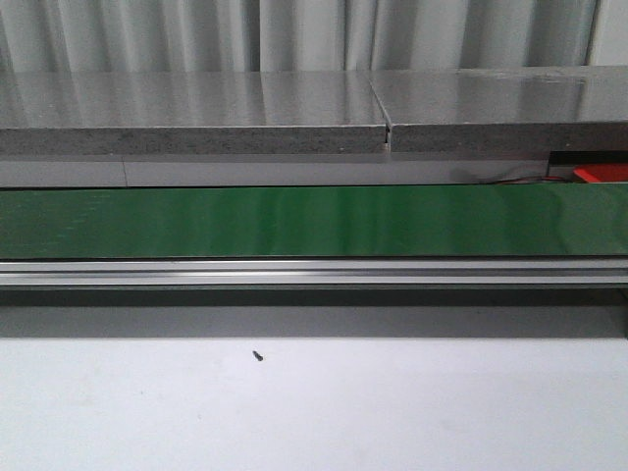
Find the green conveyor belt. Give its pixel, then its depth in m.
(489, 219), 0.414 m
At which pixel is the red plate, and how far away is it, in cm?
(592, 173), 65.5 cm
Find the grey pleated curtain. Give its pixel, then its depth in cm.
(37, 36), 127.3 cm
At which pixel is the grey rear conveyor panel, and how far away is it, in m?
(188, 171), 0.689 m
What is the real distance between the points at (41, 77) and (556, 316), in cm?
137.7
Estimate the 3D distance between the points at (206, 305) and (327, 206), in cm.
14.1
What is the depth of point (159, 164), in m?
0.686
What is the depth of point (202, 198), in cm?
47.0
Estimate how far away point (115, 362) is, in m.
0.360
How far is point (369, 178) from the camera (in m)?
0.685
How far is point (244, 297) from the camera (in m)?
0.437
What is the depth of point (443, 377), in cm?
33.9
